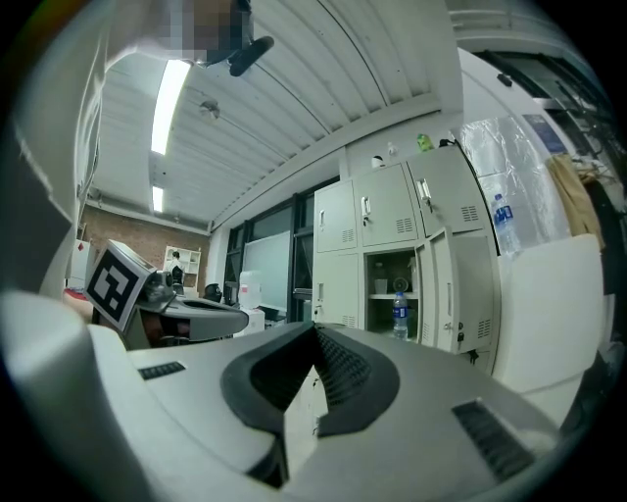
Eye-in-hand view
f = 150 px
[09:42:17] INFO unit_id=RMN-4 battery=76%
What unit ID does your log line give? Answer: RMN-4
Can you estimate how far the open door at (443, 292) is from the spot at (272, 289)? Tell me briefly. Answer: Around 7.4 feet.
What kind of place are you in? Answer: An indoor office or workshop room
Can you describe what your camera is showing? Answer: A wide fisheye view past a gripper shows a room with grey lockers, one of them open with a bottle inside, under a white ceiling with bright strip lights.
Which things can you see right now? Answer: I can see metal lockers, plastic bottles, a water dispenser, ceiling lights, a black-and-white marker and my gripper.
